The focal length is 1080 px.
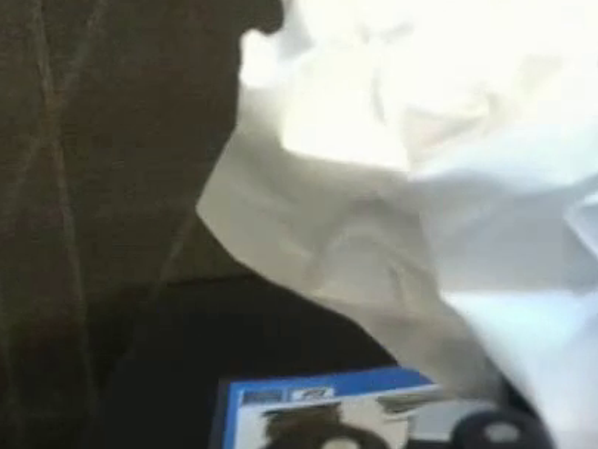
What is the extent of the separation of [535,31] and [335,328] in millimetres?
664

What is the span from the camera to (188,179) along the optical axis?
3.640ft

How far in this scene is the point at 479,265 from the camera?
0.456 feet

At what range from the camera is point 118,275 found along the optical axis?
1.12 meters

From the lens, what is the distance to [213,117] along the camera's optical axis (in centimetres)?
110.1

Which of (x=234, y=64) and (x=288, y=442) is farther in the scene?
(x=234, y=64)

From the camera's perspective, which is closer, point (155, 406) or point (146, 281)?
point (155, 406)

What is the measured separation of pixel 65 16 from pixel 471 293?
100.2cm

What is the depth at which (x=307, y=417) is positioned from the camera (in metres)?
0.61

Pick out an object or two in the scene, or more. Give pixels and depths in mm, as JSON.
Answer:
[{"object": "paper", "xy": [581, 170], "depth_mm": 133}]

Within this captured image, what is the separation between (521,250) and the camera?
0.14m

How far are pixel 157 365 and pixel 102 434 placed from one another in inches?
5.50

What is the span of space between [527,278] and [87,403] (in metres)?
1.05

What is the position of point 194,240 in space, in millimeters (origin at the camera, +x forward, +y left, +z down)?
(1118, 106, 16)

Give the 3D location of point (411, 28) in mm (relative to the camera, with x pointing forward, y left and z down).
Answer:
(149, -16, -27)

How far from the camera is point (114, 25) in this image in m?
1.09

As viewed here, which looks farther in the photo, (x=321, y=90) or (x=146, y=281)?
(x=146, y=281)

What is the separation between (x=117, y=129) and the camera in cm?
110.1
